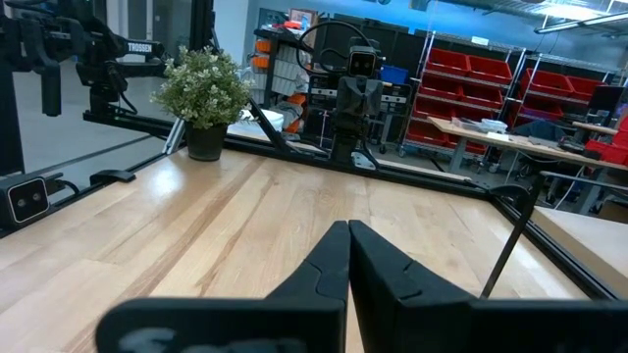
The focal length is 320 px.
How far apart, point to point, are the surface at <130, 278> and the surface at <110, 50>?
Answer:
51.5 centimetres
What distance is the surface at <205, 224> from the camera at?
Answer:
43.7 centimetres
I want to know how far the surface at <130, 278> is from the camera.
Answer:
31.6 centimetres
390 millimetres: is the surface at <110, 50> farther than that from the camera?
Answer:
yes
